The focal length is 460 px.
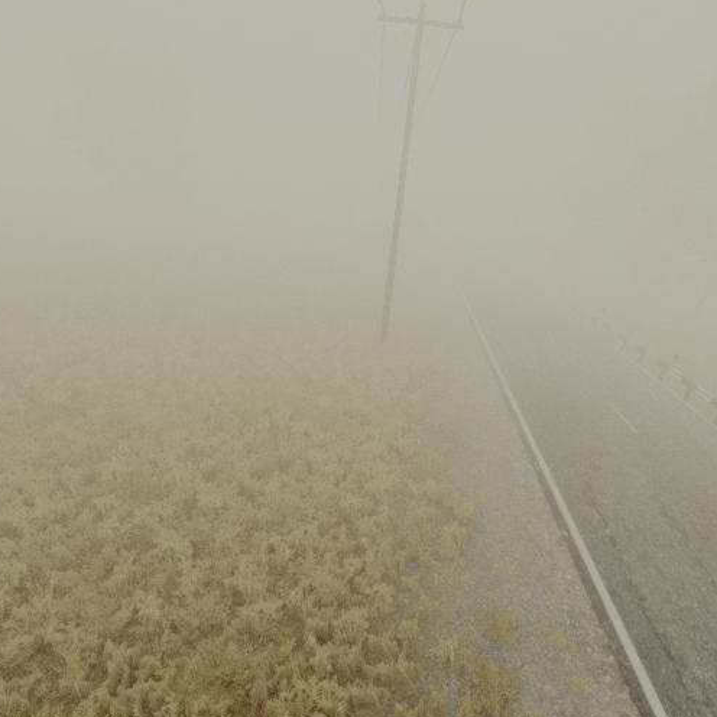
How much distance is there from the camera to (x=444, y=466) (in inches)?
464

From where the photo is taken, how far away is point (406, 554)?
28.6 feet

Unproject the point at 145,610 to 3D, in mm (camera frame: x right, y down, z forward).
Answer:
(-3199, 3829, 7351)

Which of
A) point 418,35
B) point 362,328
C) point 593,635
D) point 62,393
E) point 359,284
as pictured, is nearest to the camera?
point 593,635

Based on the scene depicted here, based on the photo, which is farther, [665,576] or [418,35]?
[418,35]

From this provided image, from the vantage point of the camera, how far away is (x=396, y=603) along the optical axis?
7952mm

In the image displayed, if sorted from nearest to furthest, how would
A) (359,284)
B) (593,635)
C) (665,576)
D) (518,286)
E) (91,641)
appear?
(91,641) < (593,635) < (665,576) < (359,284) < (518,286)

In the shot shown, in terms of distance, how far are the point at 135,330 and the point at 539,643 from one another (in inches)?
636

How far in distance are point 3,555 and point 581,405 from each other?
15527mm

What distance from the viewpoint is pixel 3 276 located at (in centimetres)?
2285

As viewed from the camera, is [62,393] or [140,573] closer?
[140,573]

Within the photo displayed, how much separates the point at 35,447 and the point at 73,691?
5691 mm

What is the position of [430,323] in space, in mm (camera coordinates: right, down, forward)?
(3847, -1867, 24077)

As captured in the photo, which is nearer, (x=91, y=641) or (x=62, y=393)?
(x=91, y=641)

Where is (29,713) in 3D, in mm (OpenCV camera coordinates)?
(-4063, 4423, 6166)

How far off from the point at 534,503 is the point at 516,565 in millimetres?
2055

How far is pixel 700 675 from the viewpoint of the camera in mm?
6730

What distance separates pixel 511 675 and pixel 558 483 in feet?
18.6

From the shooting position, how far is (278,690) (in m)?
6.51
